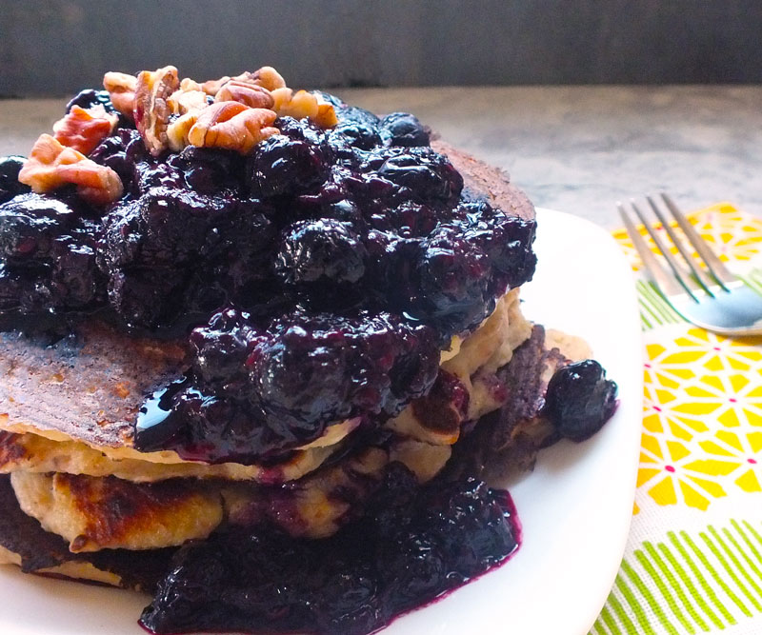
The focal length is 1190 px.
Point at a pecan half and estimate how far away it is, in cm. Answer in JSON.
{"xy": [67, 170], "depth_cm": 20.9}
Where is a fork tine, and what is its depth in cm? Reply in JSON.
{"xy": [667, 254], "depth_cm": 29.3}
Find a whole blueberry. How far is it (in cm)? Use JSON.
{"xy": [321, 252], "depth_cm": 18.9}
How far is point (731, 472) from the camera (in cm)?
22.6
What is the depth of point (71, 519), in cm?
20.0
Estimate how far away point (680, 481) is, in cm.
22.5
